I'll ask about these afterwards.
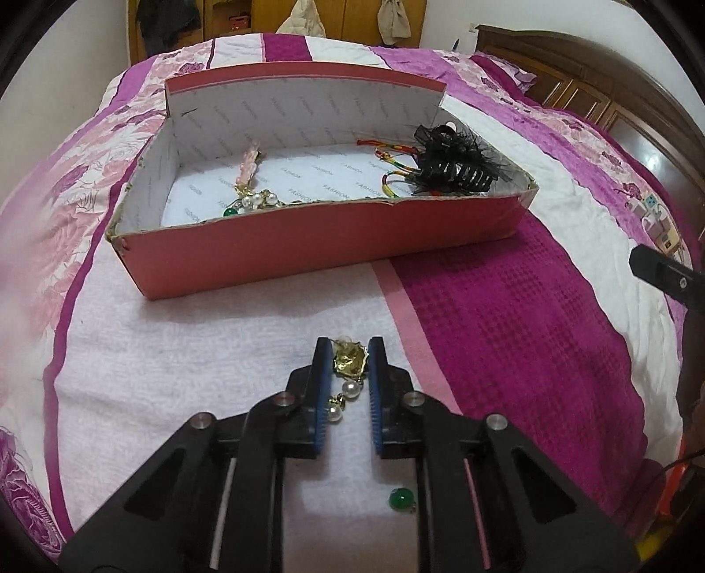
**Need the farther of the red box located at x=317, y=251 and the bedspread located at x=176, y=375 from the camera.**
The red box is farther.

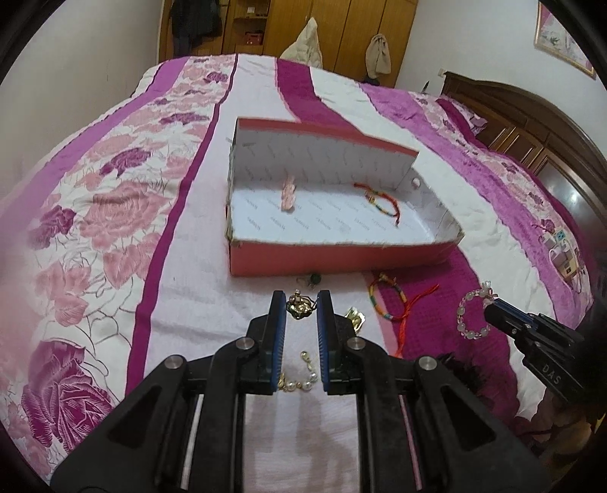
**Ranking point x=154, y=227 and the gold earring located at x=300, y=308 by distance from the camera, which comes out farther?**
Point x=154, y=227 is deeper.

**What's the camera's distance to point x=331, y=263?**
Point x=331, y=263 sits about 0.205m away.

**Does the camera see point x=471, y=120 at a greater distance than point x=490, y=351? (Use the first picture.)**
yes

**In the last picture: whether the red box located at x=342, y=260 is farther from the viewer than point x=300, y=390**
yes

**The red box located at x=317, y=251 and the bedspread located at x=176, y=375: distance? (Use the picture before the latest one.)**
Close to 0.089m.

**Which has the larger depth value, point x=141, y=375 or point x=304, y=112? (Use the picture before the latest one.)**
Point x=304, y=112 is the farther one.

